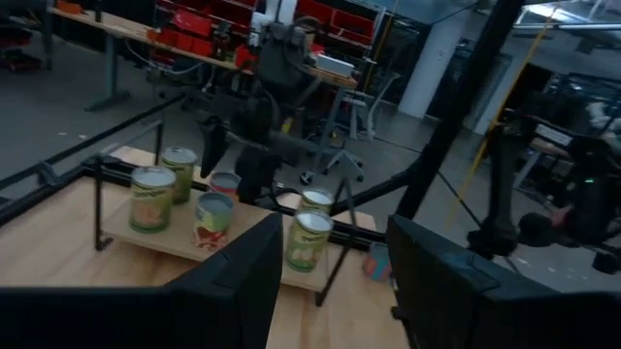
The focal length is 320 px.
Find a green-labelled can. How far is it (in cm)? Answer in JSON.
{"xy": [317, 200], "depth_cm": 62.9}
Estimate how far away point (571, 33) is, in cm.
435.5
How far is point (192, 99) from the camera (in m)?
3.907
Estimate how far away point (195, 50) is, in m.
2.919
